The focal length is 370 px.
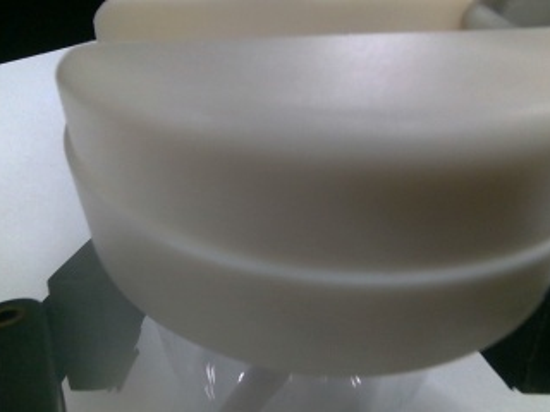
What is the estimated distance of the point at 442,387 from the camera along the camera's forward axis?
0.128 m

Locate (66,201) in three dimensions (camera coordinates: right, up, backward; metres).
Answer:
(-0.111, 0.002, -0.194)

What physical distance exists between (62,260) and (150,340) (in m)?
0.063

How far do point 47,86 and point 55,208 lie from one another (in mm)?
176

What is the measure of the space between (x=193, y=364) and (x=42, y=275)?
0.271 ft

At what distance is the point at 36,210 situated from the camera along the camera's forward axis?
7.42 inches

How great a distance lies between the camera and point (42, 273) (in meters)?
0.157

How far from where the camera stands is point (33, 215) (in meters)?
0.185

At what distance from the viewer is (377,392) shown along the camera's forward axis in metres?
0.119

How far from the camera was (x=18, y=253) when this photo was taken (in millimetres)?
165

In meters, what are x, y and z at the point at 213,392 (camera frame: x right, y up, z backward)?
(-0.019, -0.058, -0.116)

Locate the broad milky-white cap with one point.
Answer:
(337, 198)

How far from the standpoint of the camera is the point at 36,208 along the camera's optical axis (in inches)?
7.45

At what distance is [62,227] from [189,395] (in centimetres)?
10.9

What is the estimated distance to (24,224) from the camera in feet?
0.590
